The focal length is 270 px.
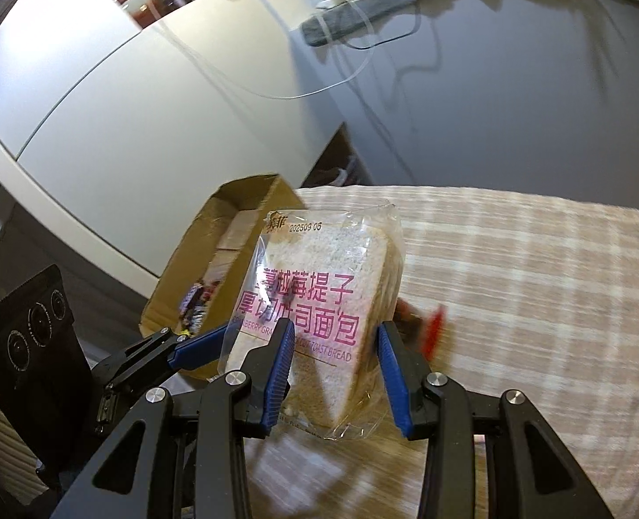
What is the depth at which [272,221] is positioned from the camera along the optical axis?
6.46 inches

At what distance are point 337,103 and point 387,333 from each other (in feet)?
2.445

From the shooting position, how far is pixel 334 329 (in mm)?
114

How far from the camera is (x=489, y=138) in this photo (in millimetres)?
529

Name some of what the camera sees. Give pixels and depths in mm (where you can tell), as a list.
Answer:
- white cabinet [109,112]
- plaid-covered table [528,288]: 162 mm
- red wrapper [434,328]: 173 mm
- open cardboard box [246,192]: 397 mm

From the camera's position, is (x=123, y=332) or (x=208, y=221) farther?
(x=123, y=332)

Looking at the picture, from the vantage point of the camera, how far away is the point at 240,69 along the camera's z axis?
454 mm

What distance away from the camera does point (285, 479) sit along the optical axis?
176 millimetres

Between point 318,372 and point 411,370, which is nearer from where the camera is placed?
point 411,370

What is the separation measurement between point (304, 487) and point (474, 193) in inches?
12.30

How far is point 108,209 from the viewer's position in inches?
13.00

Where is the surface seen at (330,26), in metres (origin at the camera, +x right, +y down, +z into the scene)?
(0.018, -0.530, 0.447)

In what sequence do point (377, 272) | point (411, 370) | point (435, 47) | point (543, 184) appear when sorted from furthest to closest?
point (543, 184) > point (435, 47) > point (377, 272) > point (411, 370)

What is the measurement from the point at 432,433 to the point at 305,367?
6.9 cm

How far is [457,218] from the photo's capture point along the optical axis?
230 mm

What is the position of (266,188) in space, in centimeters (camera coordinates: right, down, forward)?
(-7.3, -9.8, 36.2)

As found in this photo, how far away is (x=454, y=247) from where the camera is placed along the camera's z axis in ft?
0.711

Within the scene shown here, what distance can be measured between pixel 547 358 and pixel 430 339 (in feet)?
0.301
